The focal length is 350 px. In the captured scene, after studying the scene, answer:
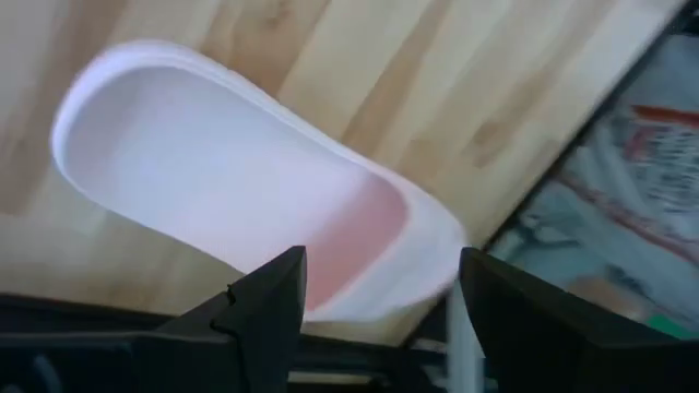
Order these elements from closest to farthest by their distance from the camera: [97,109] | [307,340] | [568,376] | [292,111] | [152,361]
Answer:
[152,361] < [568,376] < [97,109] < [292,111] < [307,340]

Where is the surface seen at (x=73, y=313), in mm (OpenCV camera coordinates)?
(-167, 68, 209)

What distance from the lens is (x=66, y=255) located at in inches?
7.96

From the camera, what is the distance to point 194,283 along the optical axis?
0.252 metres

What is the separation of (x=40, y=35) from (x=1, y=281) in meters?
0.136

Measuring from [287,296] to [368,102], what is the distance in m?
0.188

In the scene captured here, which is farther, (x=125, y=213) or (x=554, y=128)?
(x=554, y=128)

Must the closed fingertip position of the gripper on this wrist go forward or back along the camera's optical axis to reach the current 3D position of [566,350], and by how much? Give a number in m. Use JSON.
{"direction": "back", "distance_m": 0.048}

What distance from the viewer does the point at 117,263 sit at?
0.218 meters

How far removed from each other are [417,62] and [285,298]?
0.214 metres

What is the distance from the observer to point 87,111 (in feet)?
0.518

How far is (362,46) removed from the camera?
0.224 metres

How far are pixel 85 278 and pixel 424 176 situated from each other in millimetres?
253

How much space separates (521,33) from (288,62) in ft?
0.632

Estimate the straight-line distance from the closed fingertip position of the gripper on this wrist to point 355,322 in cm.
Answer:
26.5

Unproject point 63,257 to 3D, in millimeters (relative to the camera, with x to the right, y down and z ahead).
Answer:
(-167, 33, 202)

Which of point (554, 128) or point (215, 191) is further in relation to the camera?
point (554, 128)

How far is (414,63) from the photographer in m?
0.247

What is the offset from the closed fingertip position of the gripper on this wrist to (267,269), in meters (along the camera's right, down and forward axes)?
(-0.031, -0.002, -0.022)

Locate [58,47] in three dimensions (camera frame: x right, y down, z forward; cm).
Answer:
(-13.3, -6.9, 15.8)

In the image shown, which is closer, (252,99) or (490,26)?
(252,99)

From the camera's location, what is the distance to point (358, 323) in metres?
0.358

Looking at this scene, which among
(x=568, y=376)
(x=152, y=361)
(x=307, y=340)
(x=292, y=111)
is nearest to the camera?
(x=152, y=361)

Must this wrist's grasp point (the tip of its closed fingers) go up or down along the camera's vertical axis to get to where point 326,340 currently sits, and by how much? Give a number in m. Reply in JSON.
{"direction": "down", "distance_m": 0.118}

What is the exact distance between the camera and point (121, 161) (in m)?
0.176

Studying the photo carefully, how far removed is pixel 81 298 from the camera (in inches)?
8.57

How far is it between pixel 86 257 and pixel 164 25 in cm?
14.1
